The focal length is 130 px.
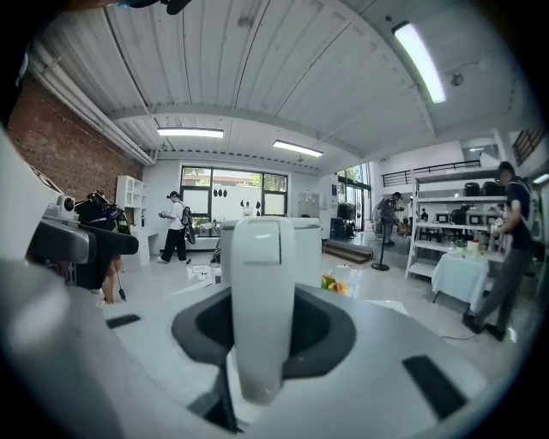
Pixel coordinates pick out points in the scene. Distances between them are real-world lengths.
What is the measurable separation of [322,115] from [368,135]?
1.237m

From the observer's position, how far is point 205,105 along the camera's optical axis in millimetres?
1564

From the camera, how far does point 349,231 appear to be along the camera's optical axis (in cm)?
467.4

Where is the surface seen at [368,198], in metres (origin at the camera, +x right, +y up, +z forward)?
(4.426, 0.919, 4.838)

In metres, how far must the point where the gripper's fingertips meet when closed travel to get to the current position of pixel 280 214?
4.409

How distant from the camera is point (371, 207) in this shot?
4.727 metres

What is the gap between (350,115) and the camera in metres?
1.668

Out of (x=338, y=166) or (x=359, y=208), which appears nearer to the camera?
(x=338, y=166)

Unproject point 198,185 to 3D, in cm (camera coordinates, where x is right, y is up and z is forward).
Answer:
(-208.4, 101.7, 357.4)

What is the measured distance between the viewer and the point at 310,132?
7.449ft

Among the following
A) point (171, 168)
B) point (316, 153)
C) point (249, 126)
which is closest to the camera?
point (249, 126)

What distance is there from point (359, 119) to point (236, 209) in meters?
3.819

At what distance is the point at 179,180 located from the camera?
125.68 inches

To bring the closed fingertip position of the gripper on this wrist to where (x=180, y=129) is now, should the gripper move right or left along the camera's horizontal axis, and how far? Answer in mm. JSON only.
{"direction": "left", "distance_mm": 1433}

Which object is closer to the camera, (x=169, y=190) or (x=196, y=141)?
(x=196, y=141)

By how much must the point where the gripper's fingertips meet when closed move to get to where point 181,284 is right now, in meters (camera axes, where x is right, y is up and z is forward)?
(-1.422, -1.023, 1.676)

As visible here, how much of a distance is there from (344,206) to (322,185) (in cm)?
127.4

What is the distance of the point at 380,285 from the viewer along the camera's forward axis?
1.560 m

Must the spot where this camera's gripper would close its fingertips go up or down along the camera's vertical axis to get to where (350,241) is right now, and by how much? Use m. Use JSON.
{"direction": "down", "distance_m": 0.643}

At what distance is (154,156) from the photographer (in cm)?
264.3

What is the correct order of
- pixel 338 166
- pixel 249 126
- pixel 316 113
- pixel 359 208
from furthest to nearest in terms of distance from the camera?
1. pixel 359 208
2. pixel 338 166
3. pixel 249 126
4. pixel 316 113

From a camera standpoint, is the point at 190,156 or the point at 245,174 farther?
the point at 245,174

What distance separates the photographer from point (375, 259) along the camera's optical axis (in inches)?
103.15

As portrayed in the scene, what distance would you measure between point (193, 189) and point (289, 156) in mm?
3031

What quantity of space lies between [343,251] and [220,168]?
432.7cm

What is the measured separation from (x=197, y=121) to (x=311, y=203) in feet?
12.230

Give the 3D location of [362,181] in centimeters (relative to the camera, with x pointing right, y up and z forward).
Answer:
(407.9, 164.2, 475.5)
